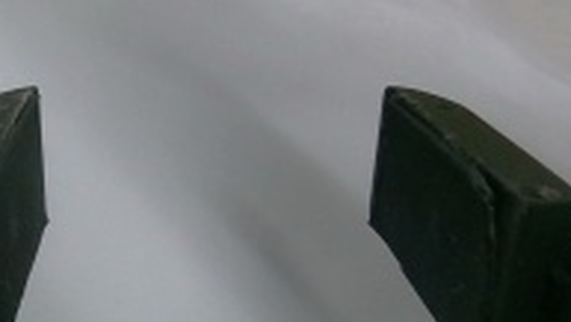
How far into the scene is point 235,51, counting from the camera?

Maybe 18.1cm.

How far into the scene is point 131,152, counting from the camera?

Maybe 17.0cm.

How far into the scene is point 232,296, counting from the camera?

Maybe 15.1cm.

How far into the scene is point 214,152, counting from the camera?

Maybe 16.7cm.

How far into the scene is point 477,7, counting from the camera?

Maybe 18.4cm.

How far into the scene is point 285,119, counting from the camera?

Maybe 16.9cm.

